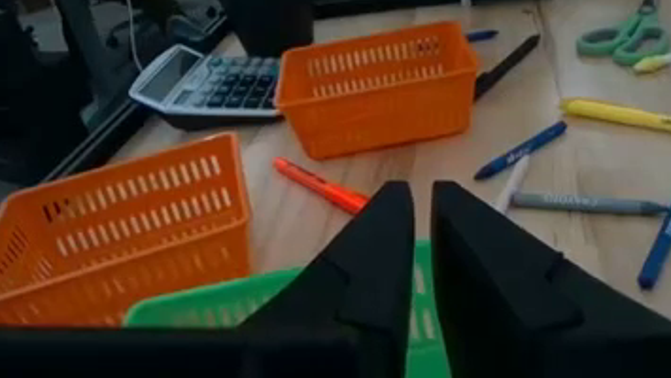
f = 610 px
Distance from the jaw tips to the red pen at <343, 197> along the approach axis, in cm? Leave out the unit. 27.6
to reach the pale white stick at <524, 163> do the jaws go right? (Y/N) Y.
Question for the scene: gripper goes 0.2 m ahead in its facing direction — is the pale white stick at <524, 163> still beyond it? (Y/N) Y.
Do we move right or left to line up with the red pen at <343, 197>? left
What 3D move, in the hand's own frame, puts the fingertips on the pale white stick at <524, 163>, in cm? 9.2 right, 12.3 down, 28.6 forward
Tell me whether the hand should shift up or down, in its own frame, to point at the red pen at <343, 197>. down
